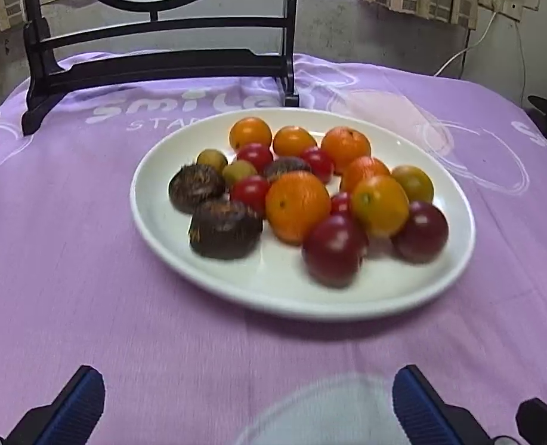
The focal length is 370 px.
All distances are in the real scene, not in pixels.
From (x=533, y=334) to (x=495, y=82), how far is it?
1195 mm

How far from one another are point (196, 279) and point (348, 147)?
18.6 centimetres

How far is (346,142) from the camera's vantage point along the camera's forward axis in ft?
1.006

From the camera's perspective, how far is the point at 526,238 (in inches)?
11.27

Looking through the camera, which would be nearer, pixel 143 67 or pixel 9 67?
pixel 143 67

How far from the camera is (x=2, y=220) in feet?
0.843

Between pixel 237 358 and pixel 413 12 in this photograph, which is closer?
pixel 237 358

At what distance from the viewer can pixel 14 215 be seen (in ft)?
0.861

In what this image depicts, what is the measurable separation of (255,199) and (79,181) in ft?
0.567

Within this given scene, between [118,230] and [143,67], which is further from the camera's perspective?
[143,67]

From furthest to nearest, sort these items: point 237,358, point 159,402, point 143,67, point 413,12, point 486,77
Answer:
point 486,77
point 413,12
point 143,67
point 237,358
point 159,402

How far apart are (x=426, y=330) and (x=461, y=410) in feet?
0.456

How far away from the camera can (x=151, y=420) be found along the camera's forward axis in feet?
0.512

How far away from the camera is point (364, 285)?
22.5 cm

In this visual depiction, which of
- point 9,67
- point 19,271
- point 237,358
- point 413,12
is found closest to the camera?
point 237,358

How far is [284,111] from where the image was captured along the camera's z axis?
36.4 cm

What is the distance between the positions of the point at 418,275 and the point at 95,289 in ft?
0.700

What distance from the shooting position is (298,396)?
174 millimetres

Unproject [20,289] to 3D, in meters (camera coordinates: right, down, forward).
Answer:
(-0.174, 0.041, 0.207)

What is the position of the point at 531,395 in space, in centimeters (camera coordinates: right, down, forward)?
(17.0, 10.3, 17.4)

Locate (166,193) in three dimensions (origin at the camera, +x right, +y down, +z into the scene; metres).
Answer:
(-0.082, -0.024, 0.275)

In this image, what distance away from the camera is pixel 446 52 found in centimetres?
101.8

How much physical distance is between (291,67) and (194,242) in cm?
29.6
